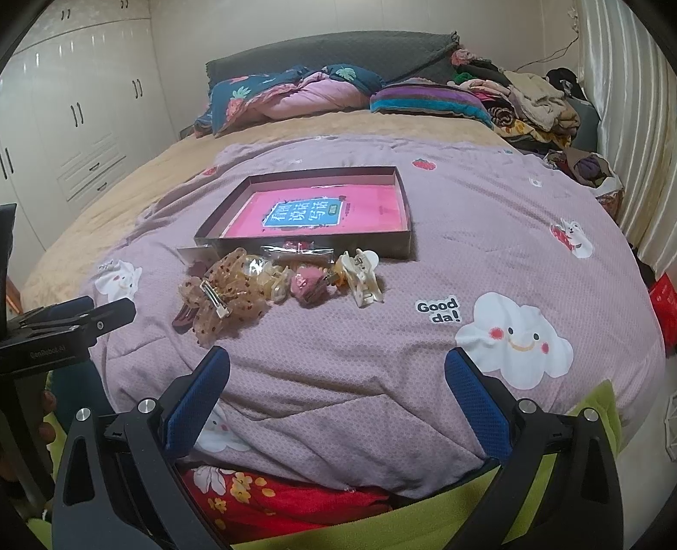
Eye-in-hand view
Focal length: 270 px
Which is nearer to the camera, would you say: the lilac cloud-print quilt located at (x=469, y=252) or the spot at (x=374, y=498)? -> Should be the spot at (x=374, y=498).
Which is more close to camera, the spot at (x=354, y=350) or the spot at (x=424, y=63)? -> The spot at (x=354, y=350), by the look of it.
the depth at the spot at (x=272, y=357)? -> Approximately 242 mm.
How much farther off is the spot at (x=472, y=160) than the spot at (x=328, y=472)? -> Just about 369 mm.
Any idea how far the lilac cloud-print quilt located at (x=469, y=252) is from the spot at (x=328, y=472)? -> They're about 311 mm apart.
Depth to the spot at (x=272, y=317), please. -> The depth is 280 mm.
